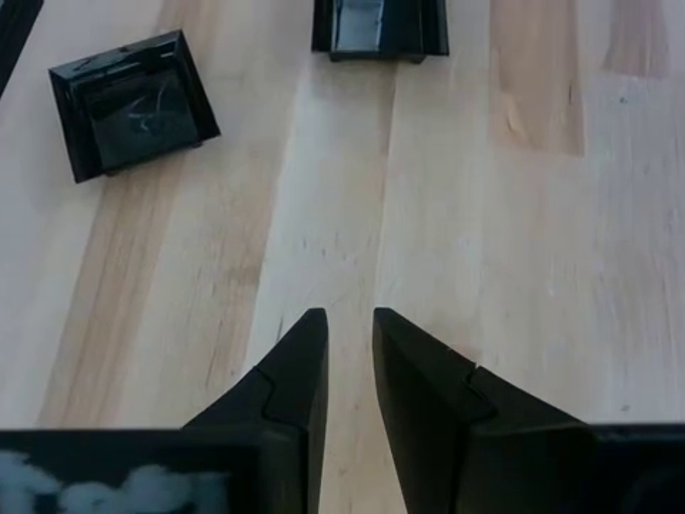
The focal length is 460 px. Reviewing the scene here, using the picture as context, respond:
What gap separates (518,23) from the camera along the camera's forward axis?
23.9 centimetres

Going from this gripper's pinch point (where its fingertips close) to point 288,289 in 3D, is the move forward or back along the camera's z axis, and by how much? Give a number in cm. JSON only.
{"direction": "forward", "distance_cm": 7.9}

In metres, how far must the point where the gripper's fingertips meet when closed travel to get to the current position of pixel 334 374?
0.075

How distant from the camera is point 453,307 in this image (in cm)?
19.0

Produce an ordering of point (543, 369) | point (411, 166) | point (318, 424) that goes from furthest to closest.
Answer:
point (411, 166) > point (543, 369) > point (318, 424)

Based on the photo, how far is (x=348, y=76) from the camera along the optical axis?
224 mm

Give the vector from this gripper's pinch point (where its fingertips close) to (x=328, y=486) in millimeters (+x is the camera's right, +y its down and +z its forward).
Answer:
(-9, 64, 56)

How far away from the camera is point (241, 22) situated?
0.233 meters

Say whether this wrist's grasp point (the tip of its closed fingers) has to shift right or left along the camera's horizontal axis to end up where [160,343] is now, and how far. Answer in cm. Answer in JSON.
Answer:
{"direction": "left", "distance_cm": 7.6}

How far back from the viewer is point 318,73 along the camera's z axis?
0.224m

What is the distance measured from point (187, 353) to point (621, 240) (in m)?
0.186

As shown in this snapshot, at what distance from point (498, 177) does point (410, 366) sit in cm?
14.9

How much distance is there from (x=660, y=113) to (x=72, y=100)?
270 mm

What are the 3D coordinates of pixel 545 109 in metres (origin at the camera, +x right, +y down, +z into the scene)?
(0.095, -0.069, 0.223)

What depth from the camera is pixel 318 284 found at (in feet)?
0.624

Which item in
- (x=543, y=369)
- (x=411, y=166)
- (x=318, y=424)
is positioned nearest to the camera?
(x=318, y=424)

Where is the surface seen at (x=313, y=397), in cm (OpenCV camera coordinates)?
(-0.4, 2.0, 6.6)

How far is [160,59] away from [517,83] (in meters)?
0.169

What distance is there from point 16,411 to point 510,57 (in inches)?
10.53

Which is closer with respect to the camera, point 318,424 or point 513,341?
point 318,424

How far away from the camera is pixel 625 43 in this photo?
0.238m

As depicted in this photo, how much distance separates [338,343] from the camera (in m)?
0.183

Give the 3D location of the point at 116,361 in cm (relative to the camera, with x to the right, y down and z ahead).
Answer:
(-8.9, 4.1, 17.6)

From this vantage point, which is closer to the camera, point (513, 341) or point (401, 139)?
point (513, 341)

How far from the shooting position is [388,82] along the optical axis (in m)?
0.224

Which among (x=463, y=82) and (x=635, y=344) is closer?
(x=635, y=344)

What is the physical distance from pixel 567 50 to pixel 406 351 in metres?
0.215
